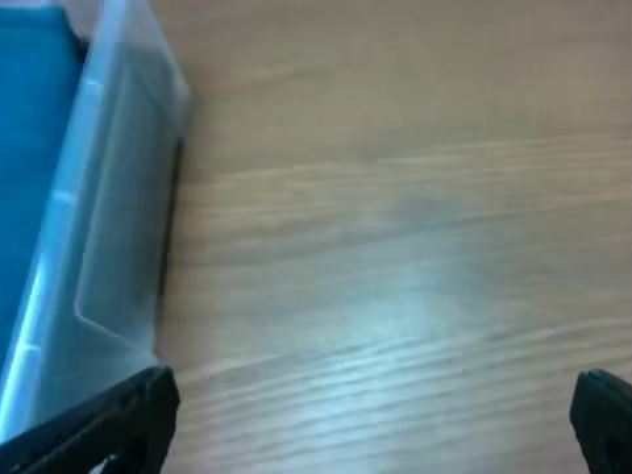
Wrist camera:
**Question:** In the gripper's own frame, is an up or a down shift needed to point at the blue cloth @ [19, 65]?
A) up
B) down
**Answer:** A

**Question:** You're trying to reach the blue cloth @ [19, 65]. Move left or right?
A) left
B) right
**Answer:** A

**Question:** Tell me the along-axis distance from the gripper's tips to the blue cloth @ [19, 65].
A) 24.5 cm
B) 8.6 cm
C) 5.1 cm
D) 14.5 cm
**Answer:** A

